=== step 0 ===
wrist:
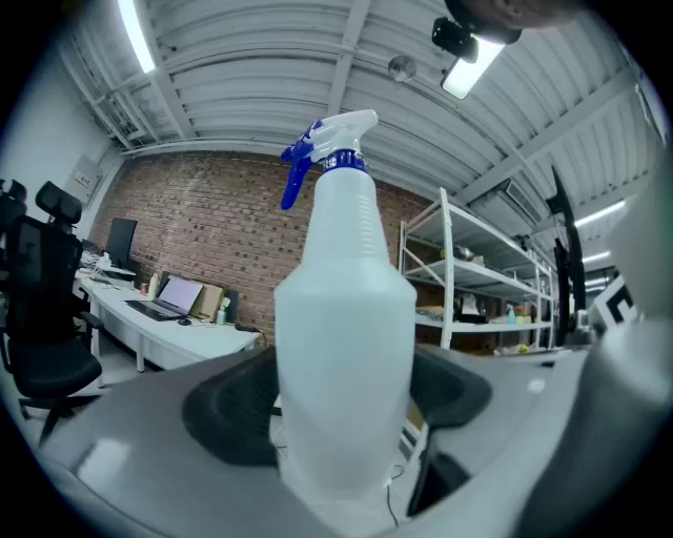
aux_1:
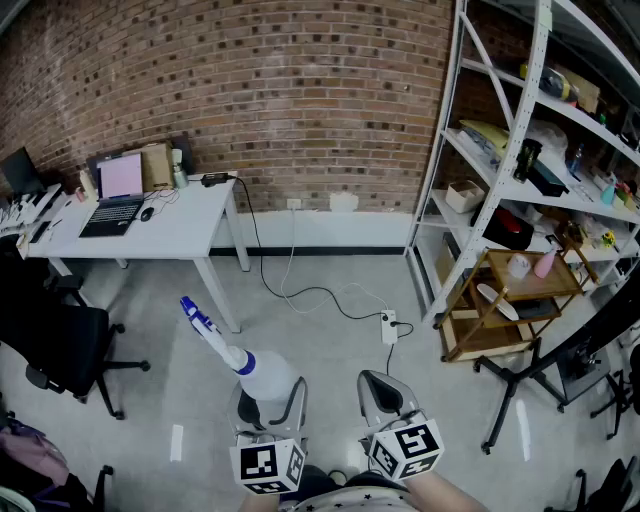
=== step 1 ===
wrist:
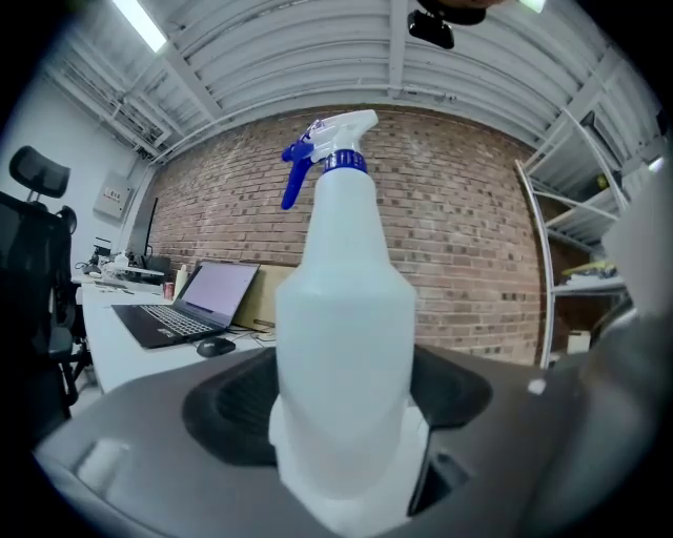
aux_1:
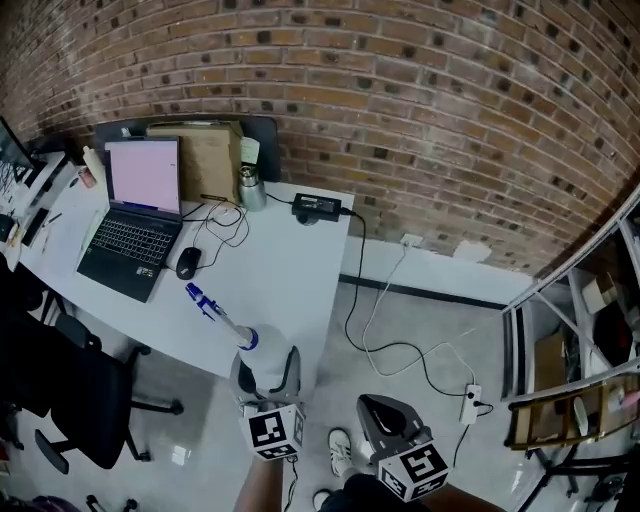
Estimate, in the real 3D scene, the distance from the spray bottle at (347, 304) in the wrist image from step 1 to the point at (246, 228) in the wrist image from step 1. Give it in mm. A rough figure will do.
1040 mm.
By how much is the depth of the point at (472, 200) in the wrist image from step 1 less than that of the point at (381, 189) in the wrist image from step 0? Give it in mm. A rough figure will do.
961 mm.
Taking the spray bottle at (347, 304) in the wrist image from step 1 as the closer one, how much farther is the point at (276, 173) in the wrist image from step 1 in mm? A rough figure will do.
874 mm.
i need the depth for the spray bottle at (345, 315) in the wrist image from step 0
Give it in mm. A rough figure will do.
55 mm.
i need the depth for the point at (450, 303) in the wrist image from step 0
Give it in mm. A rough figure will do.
841 mm.
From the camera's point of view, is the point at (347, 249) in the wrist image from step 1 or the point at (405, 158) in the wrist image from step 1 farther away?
The point at (405, 158) in the wrist image from step 1.
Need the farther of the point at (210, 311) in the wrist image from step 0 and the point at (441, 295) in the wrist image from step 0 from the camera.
The point at (441, 295) in the wrist image from step 0.
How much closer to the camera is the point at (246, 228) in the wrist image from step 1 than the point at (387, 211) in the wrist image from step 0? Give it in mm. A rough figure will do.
761 mm.
